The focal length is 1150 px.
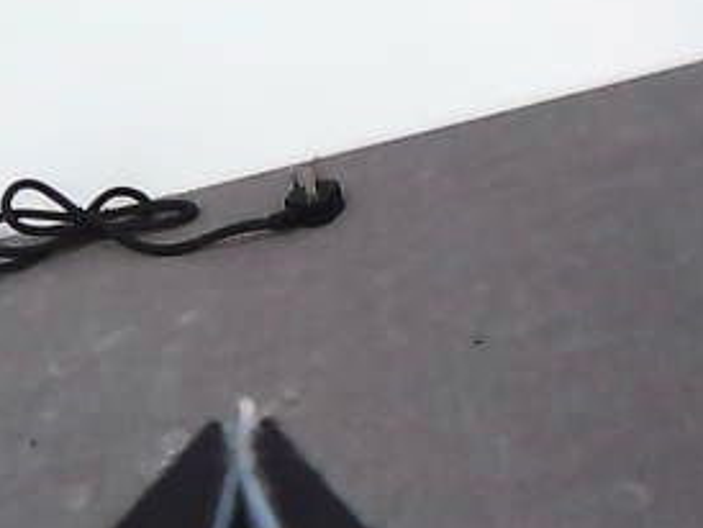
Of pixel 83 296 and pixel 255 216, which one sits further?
pixel 255 216

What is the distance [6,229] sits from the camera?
0.803 meters

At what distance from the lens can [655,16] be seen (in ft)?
2.594

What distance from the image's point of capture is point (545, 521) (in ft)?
1.437

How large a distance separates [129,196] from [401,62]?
0.689 ft

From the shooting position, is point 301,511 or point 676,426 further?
point 676,426

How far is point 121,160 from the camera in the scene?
80.0 centimetres

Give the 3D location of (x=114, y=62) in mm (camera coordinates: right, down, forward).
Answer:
(-160, -136, 767)

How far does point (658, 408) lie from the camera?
482 mm

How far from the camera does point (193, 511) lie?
10.4 cm

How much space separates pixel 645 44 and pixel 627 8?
0.029 metres

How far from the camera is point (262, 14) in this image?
2.504ft

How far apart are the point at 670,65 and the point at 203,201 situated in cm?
33.1

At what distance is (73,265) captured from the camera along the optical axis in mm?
747

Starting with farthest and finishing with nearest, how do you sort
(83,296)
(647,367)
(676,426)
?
1. (83,296)
2. (647,367)
3. (676,426)

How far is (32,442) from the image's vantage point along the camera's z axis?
56.6cm

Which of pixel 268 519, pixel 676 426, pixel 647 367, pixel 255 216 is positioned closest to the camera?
pixel 268 519

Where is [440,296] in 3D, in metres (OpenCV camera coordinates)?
(0.045, 0.016, 0.603)

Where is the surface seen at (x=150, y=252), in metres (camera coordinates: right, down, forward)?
(-0.129, -0.007, 0.731)

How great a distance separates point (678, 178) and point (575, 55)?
17.2cm

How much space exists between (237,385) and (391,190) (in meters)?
0.211

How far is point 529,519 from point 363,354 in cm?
15.0
